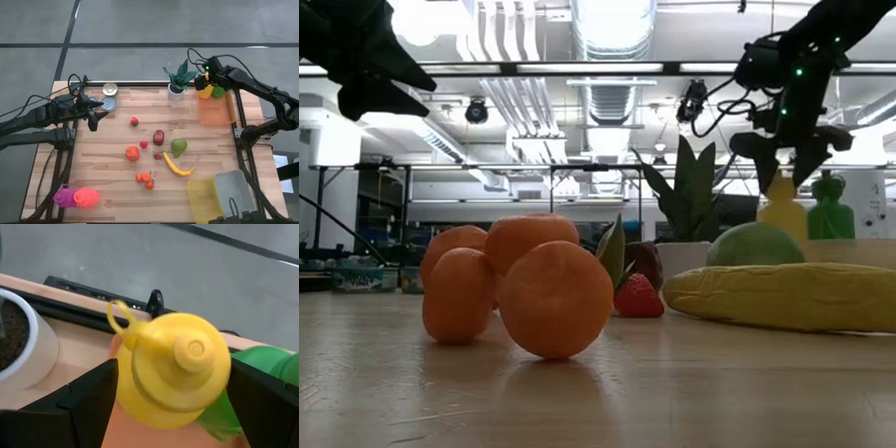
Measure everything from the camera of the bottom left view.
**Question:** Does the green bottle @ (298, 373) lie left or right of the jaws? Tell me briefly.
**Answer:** From the hand's current position, the green bottle @ (298, 373) is to the right.

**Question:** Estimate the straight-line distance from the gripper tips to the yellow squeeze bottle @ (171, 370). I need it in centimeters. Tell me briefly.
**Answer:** The yellow squeeze bottle @ (171, 370) lies roughly 2.5cm from the fingertips.

